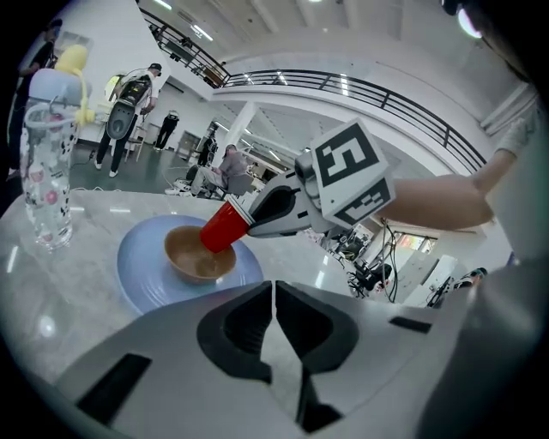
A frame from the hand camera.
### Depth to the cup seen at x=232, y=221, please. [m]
about 0.186 m

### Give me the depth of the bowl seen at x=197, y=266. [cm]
about 20.7 cm

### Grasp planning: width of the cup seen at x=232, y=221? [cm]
about 5.4 cm

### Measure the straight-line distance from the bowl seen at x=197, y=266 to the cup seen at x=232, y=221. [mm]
about 114 mm

